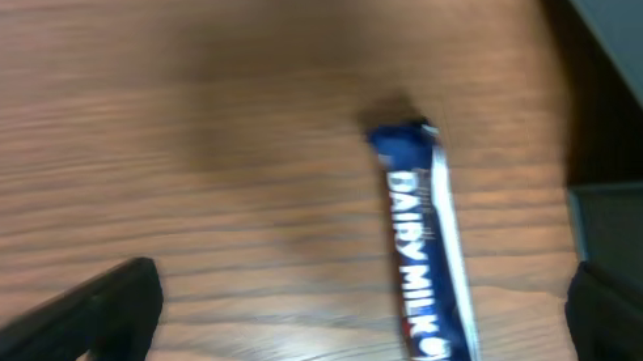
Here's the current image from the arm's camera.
Estimate the camera's range to the blue Oreo pack seen at (440,328). I need it in m.
~0.190 m
Say whether the blue Oreo pack seen at (440,328) is left of the gripper. (Y/N)
N
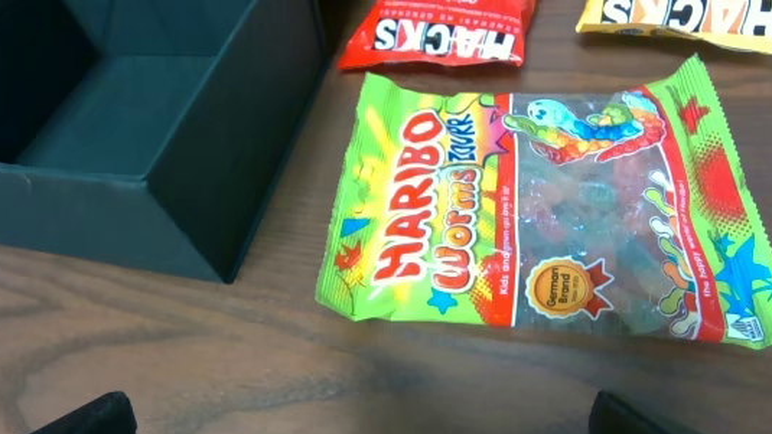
Estimate the camera's range to the yellow packet seen at (761,26). I need it in m.
~0.248 m
Say whether the yellow packet seen at (761,26) is left of the gripper. (Y/N)
N
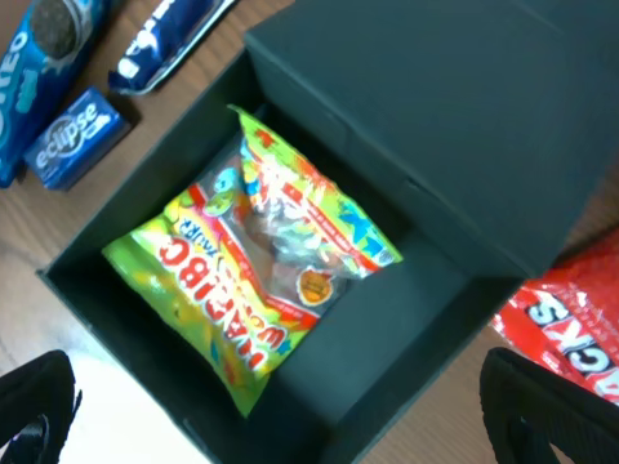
Estimate the camera's range to the blue Oreo pack seen at (49,49). I need it in m.
~0.304 m
Say whether the blue Oreo pack seen at (49,49) is left of the gripper. (Y/N)
Y
